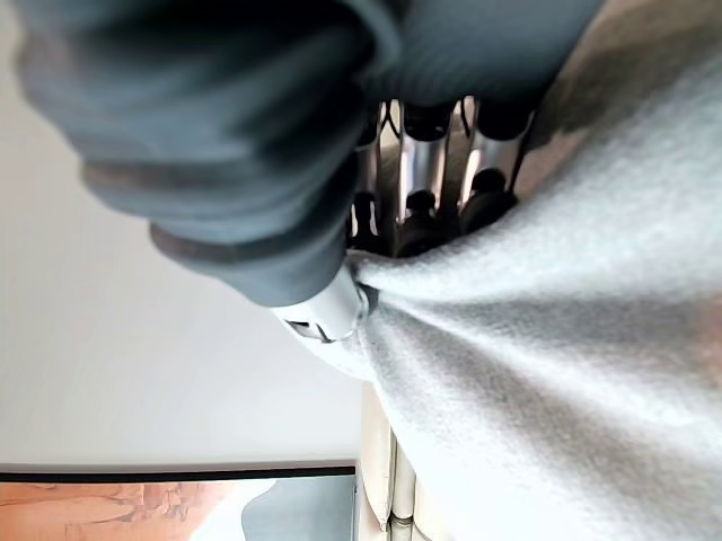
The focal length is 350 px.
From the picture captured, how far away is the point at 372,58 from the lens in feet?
0.204

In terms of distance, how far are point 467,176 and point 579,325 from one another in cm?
5.2

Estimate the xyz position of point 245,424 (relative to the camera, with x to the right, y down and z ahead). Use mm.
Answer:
(-246, 341, 913)

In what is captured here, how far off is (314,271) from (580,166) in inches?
2.54

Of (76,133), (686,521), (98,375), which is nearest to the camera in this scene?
(76,133)

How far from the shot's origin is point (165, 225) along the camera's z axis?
68 mm

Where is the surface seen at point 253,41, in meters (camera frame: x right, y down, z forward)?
(-0.012, -0.034, 0.048)

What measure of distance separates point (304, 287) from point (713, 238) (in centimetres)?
9.2

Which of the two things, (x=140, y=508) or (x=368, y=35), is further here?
(x=140, y=508)

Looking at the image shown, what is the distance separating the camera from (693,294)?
0.085 m

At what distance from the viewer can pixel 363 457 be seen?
78.7 centimetres

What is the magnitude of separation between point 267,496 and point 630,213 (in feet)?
3.499

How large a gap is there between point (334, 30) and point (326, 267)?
0.045 meters

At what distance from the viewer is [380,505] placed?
802mm

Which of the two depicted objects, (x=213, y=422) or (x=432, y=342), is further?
(x=213, y=422)

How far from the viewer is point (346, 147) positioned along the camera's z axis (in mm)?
67

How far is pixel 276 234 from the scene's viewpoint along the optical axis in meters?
0.070

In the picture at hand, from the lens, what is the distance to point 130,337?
80.4 cm

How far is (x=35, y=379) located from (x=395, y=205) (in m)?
0.988

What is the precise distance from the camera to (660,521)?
0.283 ft

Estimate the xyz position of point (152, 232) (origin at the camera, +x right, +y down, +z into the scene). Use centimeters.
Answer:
(-3.8, -1.2, 7.2)

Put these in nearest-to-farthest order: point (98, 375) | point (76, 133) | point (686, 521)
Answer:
point (76, 133), point (686, 521), point (98, 375)

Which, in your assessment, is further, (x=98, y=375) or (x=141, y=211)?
(x=98, y=375)
